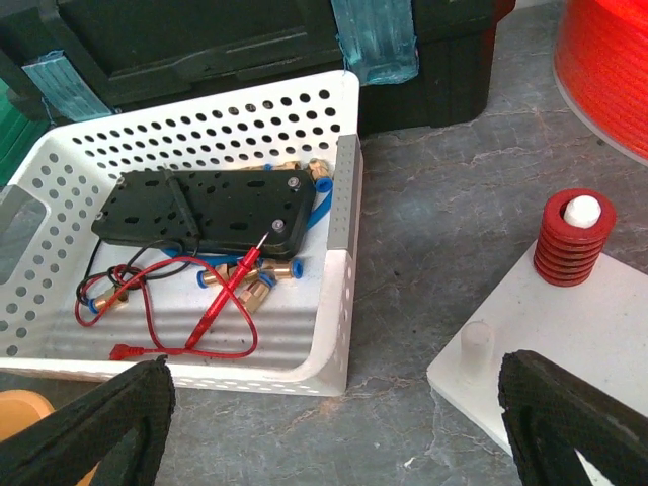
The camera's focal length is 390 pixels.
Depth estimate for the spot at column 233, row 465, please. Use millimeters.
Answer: 236 mm
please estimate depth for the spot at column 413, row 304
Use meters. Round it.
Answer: 0.25 m
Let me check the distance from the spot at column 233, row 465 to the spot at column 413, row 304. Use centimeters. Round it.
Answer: 15 cm
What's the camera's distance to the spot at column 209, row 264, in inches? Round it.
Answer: 12 in
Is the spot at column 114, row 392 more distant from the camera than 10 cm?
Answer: no
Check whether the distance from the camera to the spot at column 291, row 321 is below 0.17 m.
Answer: no
